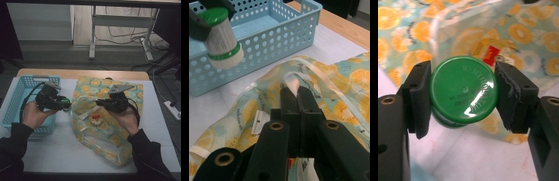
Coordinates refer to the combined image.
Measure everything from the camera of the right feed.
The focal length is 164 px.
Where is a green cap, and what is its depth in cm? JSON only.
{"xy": [463, 90], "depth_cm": 8.4}
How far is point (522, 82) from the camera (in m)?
0.073
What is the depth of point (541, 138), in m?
0.064
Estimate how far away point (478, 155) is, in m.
0.222
